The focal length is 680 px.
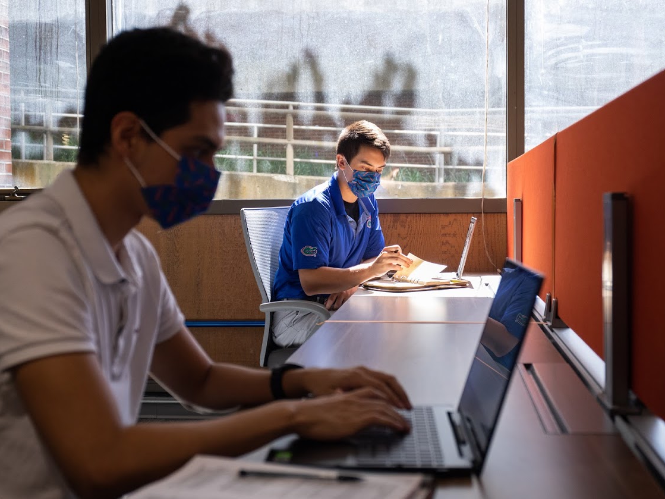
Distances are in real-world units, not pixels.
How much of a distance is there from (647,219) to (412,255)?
2.00 metres

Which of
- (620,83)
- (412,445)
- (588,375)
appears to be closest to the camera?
(412,445)

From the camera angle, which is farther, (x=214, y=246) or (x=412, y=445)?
(x=214, y=246)

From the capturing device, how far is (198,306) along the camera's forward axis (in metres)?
3.53

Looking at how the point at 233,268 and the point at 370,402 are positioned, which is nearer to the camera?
the point at 370,402

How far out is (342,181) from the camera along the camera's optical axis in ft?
9.77

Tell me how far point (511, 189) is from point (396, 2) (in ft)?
3.95

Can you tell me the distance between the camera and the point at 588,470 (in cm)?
89

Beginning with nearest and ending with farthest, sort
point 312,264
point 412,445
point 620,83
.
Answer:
point 412,445, point 312,264, point 620,83

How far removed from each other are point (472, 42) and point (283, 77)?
995 millimetres

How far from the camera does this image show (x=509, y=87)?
11.2 ft

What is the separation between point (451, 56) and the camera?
350 centimetres

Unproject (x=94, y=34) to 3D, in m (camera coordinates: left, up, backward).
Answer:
(1.27, 1.14, -3.57)

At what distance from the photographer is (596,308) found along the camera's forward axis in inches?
55.5

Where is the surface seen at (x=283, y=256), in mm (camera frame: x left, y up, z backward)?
(207, -30, -2856)

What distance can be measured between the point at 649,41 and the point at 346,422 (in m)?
3.07

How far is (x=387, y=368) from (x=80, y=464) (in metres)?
0.81

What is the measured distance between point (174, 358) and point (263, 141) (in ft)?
8.17

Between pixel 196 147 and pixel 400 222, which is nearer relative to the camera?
pixel 196 147

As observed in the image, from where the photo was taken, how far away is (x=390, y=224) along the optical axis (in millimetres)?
3433

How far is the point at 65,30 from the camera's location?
142 inches

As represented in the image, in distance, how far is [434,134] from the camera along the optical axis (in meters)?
3.52

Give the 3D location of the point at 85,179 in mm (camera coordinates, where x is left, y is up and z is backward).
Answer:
(365, 103, -994)
